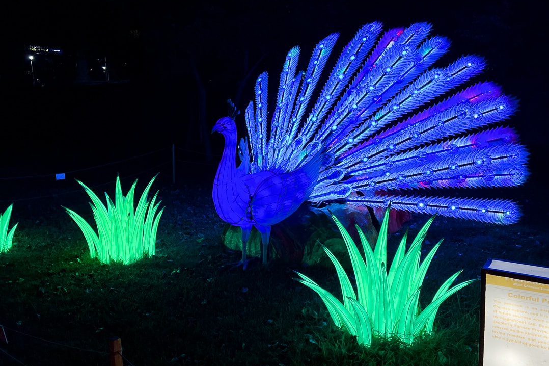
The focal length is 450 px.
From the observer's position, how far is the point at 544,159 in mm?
13758

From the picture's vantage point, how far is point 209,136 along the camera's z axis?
1334 cm

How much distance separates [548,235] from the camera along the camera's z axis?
7.34 m

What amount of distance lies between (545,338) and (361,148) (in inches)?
143

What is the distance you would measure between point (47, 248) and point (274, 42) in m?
6.94

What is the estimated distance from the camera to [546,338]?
240cm

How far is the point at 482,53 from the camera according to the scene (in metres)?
11.4

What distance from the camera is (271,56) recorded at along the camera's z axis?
12.2 meters

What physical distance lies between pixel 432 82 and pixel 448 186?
1.31 metres

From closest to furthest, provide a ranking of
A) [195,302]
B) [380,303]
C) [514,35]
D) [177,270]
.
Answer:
1. [380,303]
2. [195,302]
3. [177,270]
4. [514,35]

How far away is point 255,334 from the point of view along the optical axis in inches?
163

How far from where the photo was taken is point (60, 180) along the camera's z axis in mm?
11236

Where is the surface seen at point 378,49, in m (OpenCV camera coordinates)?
(1.37, -1.76, 5.92)

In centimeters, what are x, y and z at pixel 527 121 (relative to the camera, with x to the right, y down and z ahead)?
(712, -173, 1258)

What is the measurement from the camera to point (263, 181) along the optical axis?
5295mm

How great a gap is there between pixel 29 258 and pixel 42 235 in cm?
117

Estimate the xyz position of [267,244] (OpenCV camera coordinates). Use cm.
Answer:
(-9, 78, 577)

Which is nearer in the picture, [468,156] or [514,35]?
[468,156]

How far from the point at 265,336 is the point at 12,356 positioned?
2.07 meters

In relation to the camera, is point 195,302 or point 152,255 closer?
point 195,302

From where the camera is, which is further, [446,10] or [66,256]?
[446,10]

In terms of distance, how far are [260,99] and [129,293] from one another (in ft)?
10.7

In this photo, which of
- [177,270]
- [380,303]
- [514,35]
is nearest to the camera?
[380,303]
